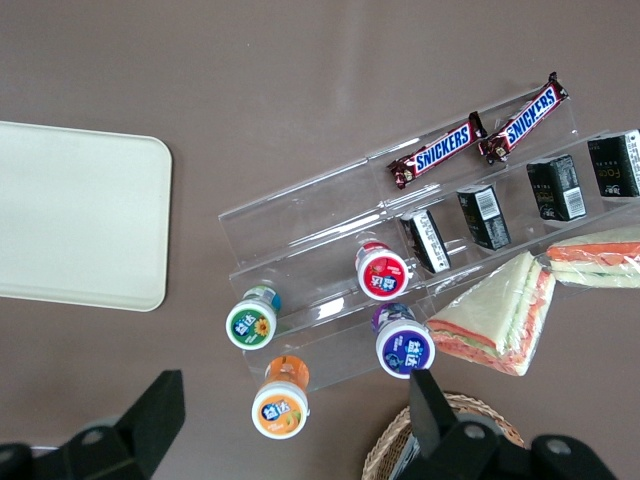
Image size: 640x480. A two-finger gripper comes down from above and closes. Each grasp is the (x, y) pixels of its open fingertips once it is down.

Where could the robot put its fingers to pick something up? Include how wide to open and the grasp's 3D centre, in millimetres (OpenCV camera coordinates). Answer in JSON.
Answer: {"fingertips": [[227, 302], [283, 332]], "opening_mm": 76, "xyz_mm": [-81, 91, 458]}

